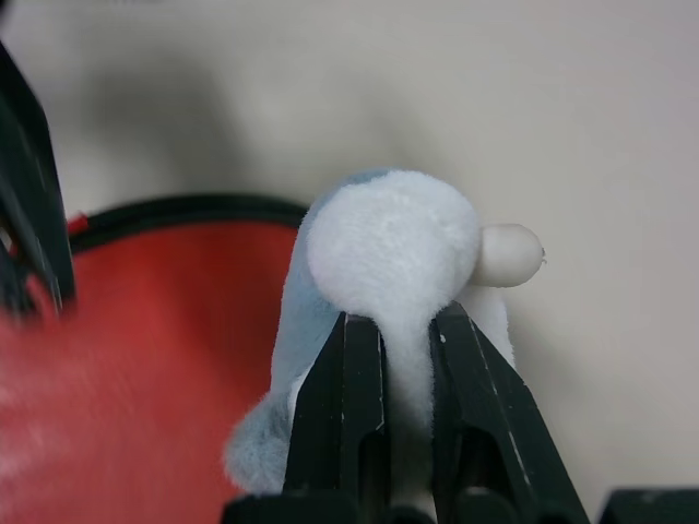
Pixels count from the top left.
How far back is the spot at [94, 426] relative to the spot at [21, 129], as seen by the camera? ~5.0 cm.
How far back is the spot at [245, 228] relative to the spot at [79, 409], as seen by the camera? ~3.8 cm.
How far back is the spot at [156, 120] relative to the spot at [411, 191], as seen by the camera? ~11.7 cm.
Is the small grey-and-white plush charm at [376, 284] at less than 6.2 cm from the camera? No.
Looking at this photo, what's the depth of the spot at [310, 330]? ~9.4 cm.
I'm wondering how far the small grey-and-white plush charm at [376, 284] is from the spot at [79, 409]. ~11.8 cm.
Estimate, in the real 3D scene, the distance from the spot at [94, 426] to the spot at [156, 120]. ~13.9 cm.
